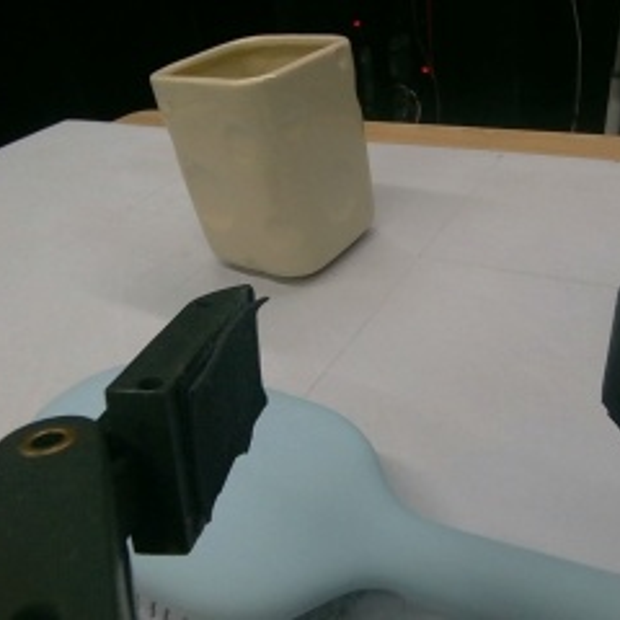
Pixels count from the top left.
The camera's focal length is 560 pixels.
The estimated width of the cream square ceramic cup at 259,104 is 0.093 metres.
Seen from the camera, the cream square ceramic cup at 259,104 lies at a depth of 0.240 metres.
